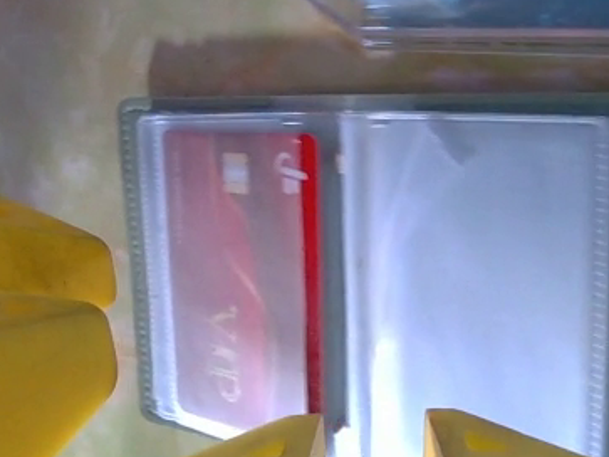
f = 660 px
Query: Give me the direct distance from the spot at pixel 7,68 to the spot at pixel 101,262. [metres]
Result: 0.139 metres or so.
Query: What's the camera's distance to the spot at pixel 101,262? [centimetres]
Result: 14.8 centimetres from the camera.
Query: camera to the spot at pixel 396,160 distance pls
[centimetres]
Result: It's about 14.7 centimetres away.
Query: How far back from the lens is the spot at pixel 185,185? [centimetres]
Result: I'd say 18.8 centimetres.
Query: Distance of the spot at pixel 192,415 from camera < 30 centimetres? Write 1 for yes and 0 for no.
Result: 1
